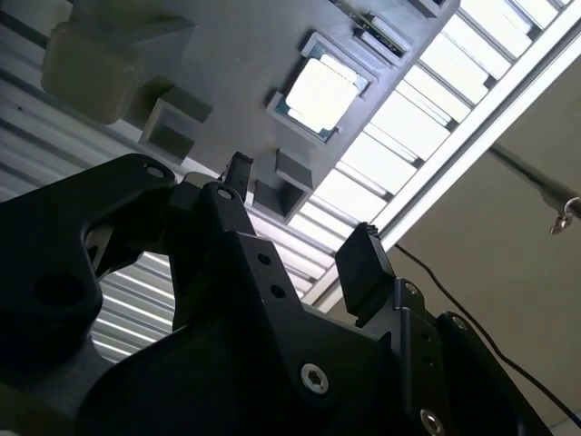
Between the point at 398,364 and the point at 159,38, the more distant from the lens is the point at 159,38.
Of the point at 545,311 and the point at 270,187, the one farther from the camera is the point at 545,311.
Between the point at 559,170 and the point at 216,174, the nearer to the camera turns out to be the point at 216,174.
In camera coordinates, the point at 101,320 has a depth of 409 millimeters.
The direct distance between the point at 159,38 and the point at 270,187 works out to 153 millimeters.
The 3D distance between the point at 216,174 and the point at 545,311 comes to 1737 millimeters.
Measured point to point, the point at 559,170 and the point at 101,320 are 1404 millimeters apart.
